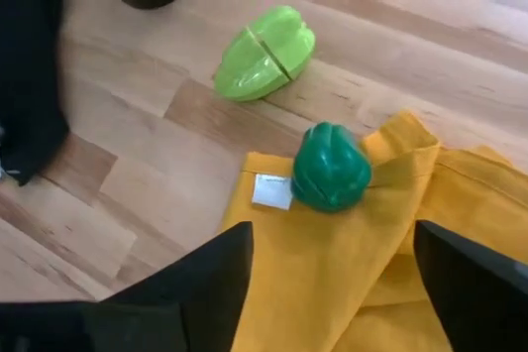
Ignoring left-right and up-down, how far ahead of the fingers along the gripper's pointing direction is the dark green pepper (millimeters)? 76
